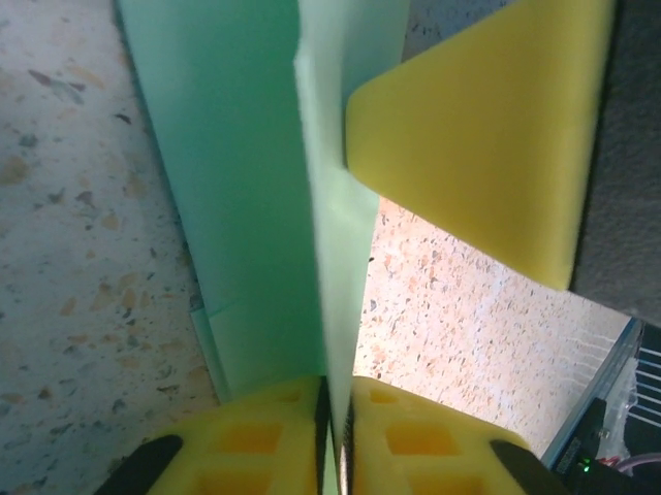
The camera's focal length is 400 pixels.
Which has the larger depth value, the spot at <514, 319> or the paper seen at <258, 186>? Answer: The spot at <514, 319>.
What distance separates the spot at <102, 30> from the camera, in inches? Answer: 2.4 in.
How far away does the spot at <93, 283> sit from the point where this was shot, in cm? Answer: 6.6 cm.
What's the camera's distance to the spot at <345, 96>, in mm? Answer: 69 mm.
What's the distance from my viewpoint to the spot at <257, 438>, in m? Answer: 0.066 m.
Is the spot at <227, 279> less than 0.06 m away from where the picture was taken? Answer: No.
